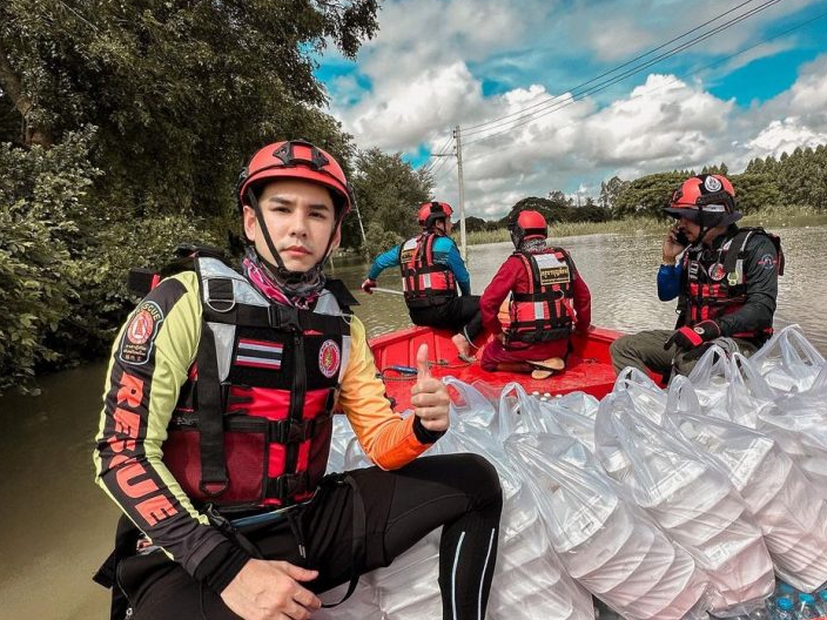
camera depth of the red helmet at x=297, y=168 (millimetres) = 1269
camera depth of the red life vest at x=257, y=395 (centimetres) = 119.2
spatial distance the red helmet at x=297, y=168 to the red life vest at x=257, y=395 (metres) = 0.469
